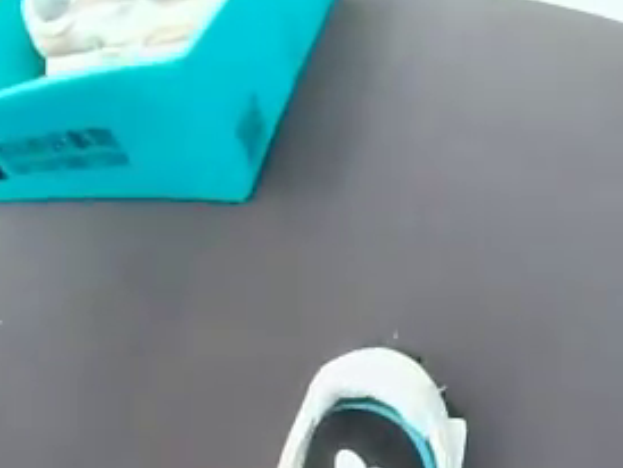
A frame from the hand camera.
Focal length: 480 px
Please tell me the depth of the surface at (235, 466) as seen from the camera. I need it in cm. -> 26.0 cm or so.
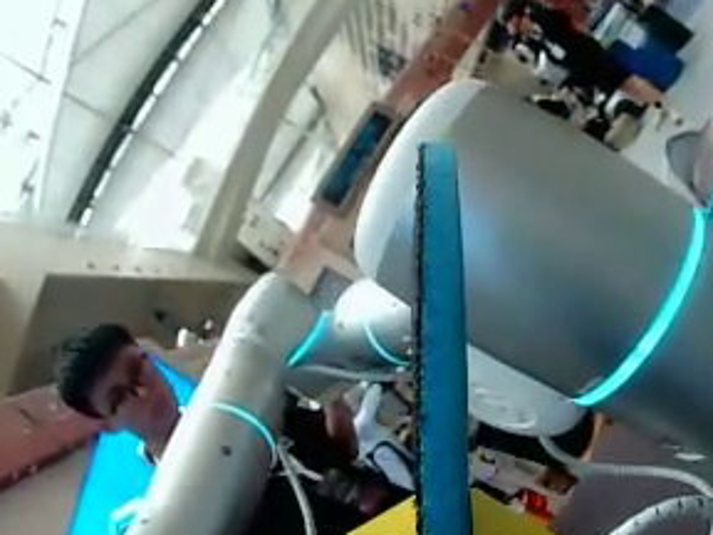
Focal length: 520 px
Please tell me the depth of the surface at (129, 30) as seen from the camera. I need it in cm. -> 628.3 cm or so.
